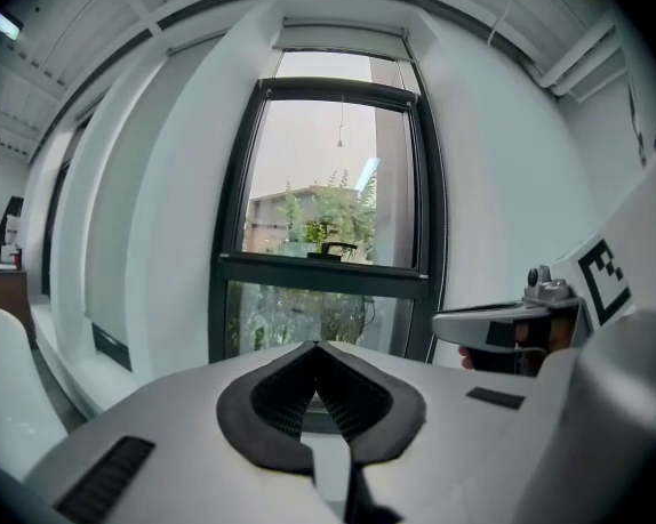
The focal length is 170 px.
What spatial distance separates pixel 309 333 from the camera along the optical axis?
70.0cm

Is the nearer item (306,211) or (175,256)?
(175,256)

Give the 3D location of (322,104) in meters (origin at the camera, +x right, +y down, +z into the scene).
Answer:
(-0.013, -0.742, 0.644)

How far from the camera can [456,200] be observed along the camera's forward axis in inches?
20.72

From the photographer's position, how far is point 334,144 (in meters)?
0.65

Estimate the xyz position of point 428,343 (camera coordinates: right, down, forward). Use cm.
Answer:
(37.8, 30.5, 57.6)

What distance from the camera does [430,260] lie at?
609mm

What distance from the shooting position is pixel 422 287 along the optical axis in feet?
2.02

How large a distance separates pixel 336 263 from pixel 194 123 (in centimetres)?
62.0

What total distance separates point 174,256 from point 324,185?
0.57 meters

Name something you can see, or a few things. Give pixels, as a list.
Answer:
- screen housing (342, 42)
- thin pull cord (341, 127)

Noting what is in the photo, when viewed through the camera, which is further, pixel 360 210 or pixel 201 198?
pixel 360 210

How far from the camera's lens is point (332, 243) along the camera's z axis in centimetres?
65.8

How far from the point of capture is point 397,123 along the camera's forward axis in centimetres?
67.1

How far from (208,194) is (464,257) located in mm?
852

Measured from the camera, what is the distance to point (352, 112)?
0.66 metres

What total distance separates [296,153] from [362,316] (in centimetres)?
74.1

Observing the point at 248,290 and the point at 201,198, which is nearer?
the point at 201,198
